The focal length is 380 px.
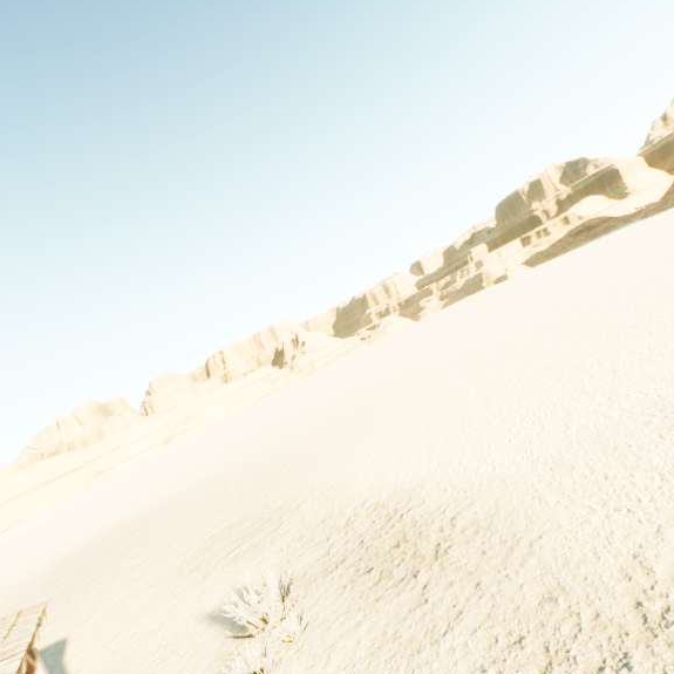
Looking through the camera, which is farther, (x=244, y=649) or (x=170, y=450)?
(x=170, y=450)

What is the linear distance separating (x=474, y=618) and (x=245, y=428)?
156 ft

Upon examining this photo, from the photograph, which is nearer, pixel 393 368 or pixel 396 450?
pixel 396 450

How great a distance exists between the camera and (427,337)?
53.6 meters

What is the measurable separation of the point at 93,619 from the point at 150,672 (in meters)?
6.43

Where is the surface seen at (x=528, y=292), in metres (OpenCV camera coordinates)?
(24.07, -5.41, 47.58)

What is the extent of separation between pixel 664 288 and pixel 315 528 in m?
20.8

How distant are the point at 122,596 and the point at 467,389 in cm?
1664

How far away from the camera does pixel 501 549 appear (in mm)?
6958

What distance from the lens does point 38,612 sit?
4.95 metres

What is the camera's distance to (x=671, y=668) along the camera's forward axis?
13.2ft

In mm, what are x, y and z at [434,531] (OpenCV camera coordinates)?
(2235, 4507, 8455)

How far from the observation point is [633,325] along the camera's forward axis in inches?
630

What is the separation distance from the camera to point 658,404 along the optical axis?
30.3 feet

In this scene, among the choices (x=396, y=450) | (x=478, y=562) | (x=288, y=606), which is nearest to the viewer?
(x=478, y=562)

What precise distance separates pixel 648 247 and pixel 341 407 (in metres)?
32.5

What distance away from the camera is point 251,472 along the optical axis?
22.9 m

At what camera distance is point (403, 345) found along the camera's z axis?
5860cm

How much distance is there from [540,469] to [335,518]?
608cm

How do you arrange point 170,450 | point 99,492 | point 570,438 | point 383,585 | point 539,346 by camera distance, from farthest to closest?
point 170,450 → point 99,492 → point 539,346 → point 570,438 → point 383,585

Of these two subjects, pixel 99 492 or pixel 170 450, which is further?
pixel 170 450

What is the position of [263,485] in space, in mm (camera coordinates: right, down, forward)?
(-3780, 7683, 18872)

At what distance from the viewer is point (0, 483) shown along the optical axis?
71.9 metres
